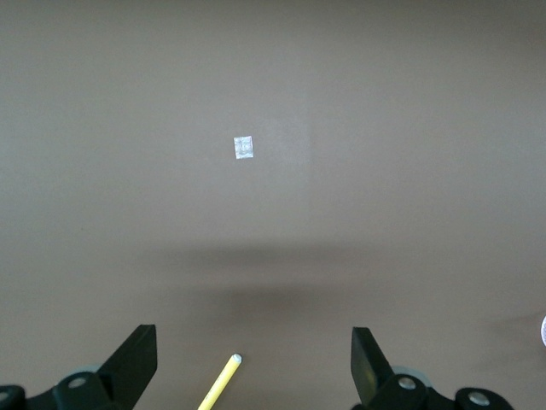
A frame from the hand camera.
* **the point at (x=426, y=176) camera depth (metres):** 0.465
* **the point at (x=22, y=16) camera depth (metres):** 0.437
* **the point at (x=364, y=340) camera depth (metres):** 0.133
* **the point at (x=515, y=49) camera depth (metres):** 0.456
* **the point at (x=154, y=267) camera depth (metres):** 0.464
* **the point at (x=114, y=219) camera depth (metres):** 0.459
